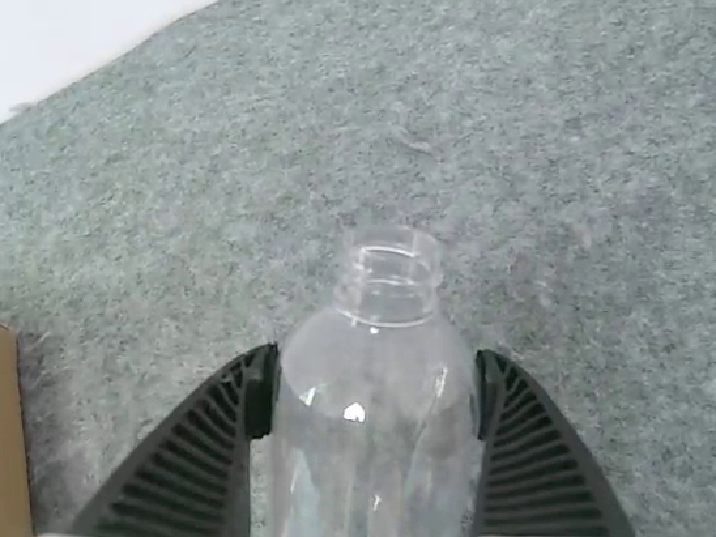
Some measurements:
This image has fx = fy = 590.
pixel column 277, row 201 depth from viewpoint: 306 mm
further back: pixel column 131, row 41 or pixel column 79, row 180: pixel column 131, row 41
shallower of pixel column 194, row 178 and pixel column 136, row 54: pixel column 194, row 178
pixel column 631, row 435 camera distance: 203 mm
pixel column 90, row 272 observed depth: 319 mm
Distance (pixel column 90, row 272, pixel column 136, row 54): 176 mm
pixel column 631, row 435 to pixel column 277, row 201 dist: 194 mm
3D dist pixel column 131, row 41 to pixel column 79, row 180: 127 mm
